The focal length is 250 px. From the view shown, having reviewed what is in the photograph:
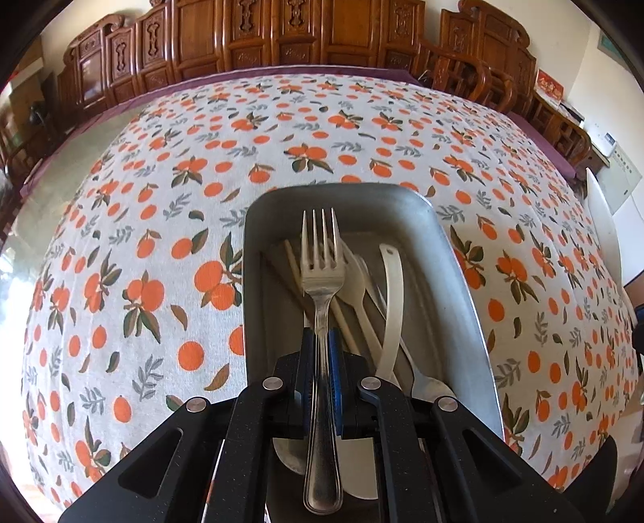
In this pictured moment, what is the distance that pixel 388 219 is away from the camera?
183mm

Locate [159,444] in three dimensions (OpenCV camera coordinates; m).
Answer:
(-0.046, 0.048, 0.046)

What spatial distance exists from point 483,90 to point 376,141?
61.2 centimetres

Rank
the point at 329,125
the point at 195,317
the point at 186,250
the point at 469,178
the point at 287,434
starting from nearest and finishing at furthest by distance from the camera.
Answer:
the point at 287,434 < the point at 195,317 < the point at 186,250 < the point at 469,178 < the point at 329,125

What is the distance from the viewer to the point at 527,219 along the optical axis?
9.53 inches

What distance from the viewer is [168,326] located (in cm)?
15.7

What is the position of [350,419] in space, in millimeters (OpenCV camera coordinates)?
(9, 45, 67)

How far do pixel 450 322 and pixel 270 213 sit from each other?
13.8 cm

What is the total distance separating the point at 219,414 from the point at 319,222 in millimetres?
134

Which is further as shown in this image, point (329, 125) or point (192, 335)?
point (329, 125)

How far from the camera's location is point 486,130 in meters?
0.37

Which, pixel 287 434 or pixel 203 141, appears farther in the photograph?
pixel 203 141

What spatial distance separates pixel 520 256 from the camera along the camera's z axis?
8.22 inches

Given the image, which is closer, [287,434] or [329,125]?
[287,434]

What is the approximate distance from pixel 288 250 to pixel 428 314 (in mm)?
116

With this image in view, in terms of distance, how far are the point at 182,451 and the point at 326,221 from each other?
0.514 ft

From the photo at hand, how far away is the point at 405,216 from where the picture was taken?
0.575ft

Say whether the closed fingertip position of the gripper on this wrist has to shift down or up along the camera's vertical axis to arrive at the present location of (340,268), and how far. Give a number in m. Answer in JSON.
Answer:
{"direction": "up", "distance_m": 0.038}

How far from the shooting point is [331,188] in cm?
15.8

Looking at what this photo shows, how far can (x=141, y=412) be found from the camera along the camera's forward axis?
123 mm

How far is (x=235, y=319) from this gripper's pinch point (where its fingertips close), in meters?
0.07

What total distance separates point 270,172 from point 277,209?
0.10 metres

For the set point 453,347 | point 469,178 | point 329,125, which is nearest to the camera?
point 453,347

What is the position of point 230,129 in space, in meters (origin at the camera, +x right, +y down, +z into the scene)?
(-0.128, -0.202, 0.287)

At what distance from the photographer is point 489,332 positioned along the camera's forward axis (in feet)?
0.55

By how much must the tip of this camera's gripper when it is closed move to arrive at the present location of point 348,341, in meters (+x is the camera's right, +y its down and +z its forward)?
(0.018, 0.010, 0.028)

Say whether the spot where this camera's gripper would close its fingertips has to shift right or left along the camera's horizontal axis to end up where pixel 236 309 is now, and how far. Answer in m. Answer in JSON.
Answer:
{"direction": "left", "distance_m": 0.060}
